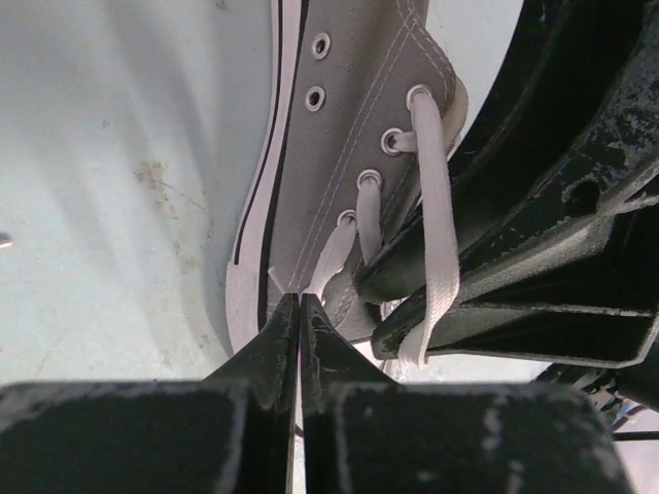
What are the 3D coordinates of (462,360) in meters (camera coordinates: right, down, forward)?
(0.095, 0.082, 0.322)

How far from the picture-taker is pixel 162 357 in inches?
7.48

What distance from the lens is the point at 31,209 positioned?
0.486ft

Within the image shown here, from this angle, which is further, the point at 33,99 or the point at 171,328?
the point at 171,328

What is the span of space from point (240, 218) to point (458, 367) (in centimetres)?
20.9

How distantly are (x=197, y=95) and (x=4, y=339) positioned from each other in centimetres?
11.5

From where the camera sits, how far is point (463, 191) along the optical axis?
140 mm

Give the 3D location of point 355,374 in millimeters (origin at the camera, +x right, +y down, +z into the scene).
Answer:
(5, 23, 82)

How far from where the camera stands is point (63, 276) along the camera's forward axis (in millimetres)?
159

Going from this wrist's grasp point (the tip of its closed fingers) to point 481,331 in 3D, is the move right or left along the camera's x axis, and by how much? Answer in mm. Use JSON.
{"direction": "right", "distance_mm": 59}

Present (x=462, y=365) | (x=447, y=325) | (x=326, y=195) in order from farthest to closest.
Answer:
(x=462, y=365)
(x=326, y=195)
(x=447, y=325)

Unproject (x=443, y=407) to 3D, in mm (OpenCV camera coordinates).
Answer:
(8, 12, 33)

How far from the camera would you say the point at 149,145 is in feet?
0.543

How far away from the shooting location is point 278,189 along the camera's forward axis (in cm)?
16.6

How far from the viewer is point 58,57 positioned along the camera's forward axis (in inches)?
5.60

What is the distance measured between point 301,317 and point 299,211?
0.053m

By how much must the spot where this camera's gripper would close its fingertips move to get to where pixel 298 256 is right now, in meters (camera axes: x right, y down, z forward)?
(-0.002, -0.014, 0.017)

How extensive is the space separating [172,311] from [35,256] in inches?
2.23

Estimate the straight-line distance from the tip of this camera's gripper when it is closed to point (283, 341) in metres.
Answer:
0.050

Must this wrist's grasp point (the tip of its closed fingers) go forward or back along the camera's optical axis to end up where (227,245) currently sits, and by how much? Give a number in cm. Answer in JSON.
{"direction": "forward", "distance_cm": 4.5}

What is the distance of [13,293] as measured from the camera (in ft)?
0.497

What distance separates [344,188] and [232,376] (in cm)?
9.4

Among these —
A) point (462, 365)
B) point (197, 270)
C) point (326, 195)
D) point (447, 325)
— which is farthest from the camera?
point (462, 365)

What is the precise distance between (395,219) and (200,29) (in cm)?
10.4

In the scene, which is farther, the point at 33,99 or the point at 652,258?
the point at 33,99

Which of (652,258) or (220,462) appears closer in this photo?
(220,462)

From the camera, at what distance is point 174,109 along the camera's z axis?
167mm
